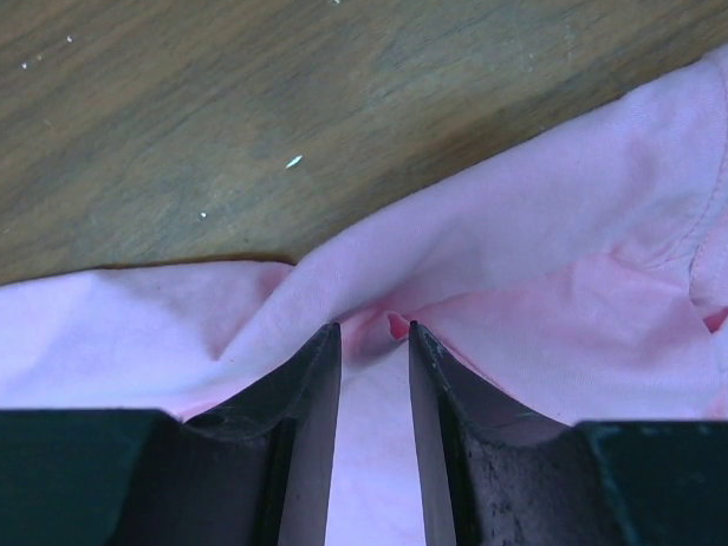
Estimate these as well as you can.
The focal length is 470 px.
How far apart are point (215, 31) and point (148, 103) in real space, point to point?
3.8 centimetres.
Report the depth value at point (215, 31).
16.4 centimetres.
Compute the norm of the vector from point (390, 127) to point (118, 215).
11.7 centimetres.
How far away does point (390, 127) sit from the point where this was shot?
16.3 centimetres.
